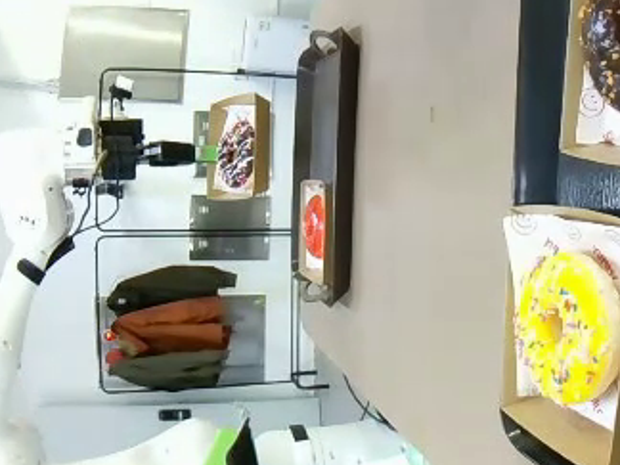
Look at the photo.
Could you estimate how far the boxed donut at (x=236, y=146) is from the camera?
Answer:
~0.947 m.
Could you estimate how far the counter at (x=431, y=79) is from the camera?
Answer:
~0.677 m.
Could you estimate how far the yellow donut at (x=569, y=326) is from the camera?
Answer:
~0.380 m.
